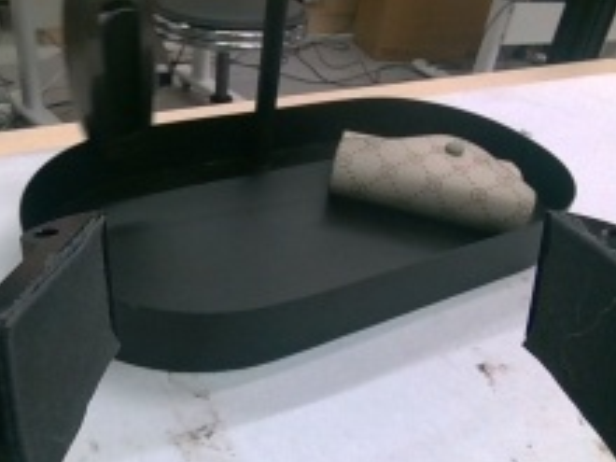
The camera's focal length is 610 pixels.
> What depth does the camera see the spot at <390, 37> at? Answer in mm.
2838 mm.
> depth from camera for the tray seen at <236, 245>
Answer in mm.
300 mm.
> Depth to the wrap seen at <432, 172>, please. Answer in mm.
326 mm.
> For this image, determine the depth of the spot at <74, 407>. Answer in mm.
84 mm.
